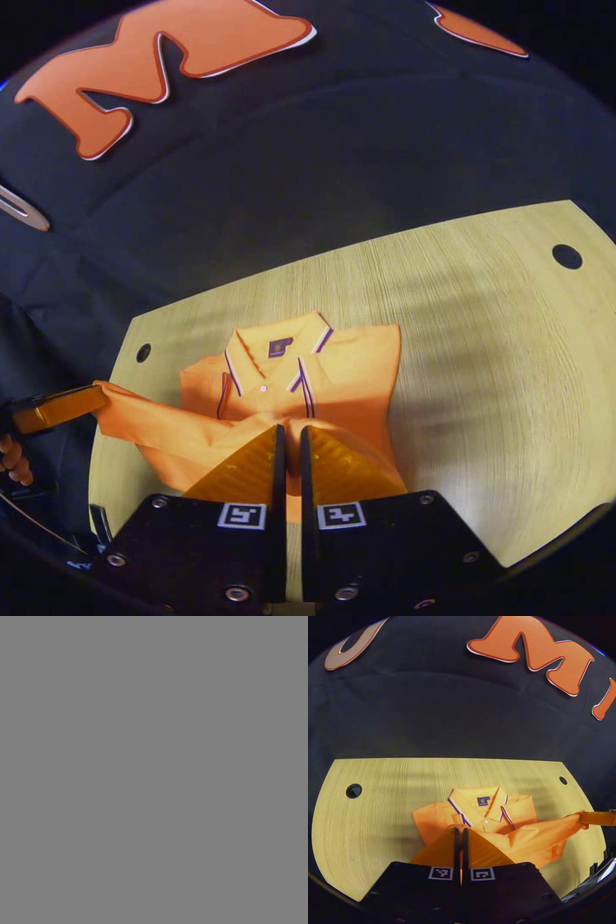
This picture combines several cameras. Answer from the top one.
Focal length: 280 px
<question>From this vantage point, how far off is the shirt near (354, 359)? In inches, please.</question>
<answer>12.7</answer>
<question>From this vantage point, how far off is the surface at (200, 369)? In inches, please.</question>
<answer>16.2</answer>
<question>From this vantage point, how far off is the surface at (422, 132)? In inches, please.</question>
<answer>10.0</answer>
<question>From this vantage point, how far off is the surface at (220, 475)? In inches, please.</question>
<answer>3.4</answer>
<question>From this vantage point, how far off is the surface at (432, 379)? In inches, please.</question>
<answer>10.8</answer>
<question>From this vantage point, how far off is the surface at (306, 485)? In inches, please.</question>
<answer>3.3</answer>
